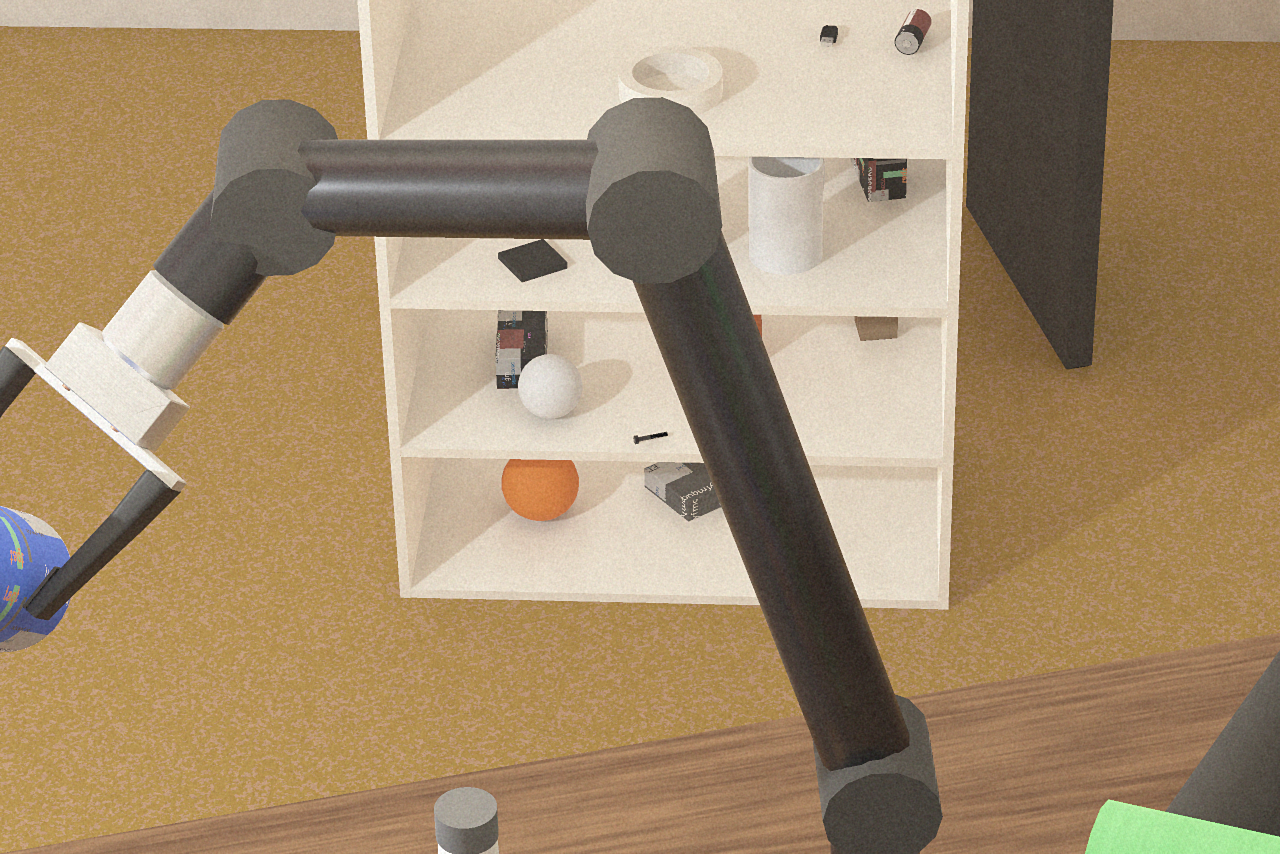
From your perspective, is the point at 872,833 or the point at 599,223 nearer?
the point at 599,223

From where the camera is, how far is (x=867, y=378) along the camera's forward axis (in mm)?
3898

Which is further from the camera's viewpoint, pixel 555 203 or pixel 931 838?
pixel 931 838

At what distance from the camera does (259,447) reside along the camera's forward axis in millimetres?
4154

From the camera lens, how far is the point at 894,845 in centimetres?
197.4

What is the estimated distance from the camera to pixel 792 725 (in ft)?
7.462

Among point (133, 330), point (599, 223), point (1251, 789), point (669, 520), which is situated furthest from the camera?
point (669, 520)

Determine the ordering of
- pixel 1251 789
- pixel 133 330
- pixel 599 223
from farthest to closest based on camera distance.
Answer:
1. pixel 133 330
2. pixel 599 223
3. pixel 1251 789

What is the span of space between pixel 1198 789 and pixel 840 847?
0.496 meters

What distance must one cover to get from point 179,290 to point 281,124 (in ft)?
0.322

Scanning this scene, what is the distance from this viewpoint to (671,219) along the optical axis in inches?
68.74

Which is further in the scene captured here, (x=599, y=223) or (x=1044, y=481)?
(x=1044, y=481)

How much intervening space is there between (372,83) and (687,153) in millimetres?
1846

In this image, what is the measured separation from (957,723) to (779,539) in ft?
1.447

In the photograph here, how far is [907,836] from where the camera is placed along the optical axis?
197.1 cm

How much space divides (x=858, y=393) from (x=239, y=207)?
81.84 inches

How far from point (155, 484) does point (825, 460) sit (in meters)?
1.977

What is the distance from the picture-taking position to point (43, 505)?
4.071 m

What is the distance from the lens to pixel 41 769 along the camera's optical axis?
145.74 inches

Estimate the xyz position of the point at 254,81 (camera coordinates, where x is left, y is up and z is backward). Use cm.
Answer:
(50.2, 45.0, -483.6)

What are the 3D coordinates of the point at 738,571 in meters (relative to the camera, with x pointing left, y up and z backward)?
(-0.104, -0.153, -3.929)

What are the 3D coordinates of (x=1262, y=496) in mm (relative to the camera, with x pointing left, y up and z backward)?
(-677, -76, -4039)

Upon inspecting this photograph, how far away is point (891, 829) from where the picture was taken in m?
1.968
